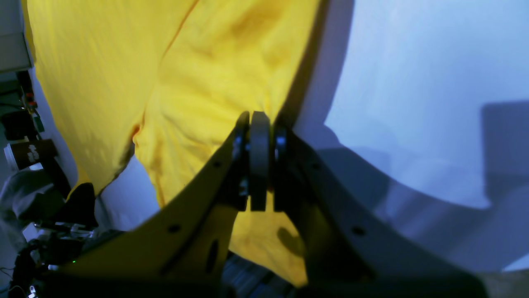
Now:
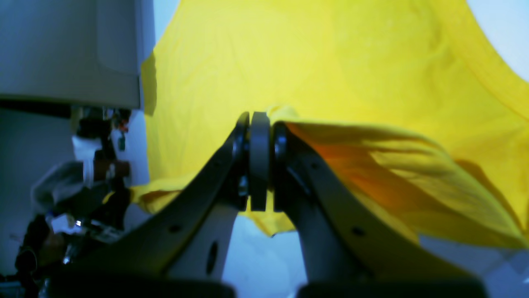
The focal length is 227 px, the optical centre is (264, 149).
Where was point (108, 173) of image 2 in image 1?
[31, 154]
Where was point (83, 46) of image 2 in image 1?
out of view
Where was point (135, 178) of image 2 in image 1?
[62, 151]
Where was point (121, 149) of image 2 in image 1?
[40, 129]
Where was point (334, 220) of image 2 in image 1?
on the gripper
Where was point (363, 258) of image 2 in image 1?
on the gripper
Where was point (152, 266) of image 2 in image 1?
on the gripper
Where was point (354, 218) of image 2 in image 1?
on the gripper
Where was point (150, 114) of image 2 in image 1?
[36, 62]
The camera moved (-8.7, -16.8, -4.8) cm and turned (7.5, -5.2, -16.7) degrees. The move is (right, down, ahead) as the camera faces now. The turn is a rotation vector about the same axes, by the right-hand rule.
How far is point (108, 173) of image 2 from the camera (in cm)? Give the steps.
In image 1: (31, 154)
Lens distortion: small
Corrected for the turn = (31, 154) rotated by (-7.5, 5.2, 16.7) degrees = (74, 123)
Shift in y = 123 - 173 = -50 px
Pixels from centre = 123 - 149 = -26 px
Depth = (focal length * move down - pixels from centre * move ahead) / shift = (227 * (-16.8) - (-26) * (-4.8)) / (-50) = (-3813.6 - 124.8) / (-50) = -3938.4 / (-50) = 78.8 cm
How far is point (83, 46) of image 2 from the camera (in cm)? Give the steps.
In image 1: out of view, so can't triangulate
Estimated depth ≈ 60.2 cm
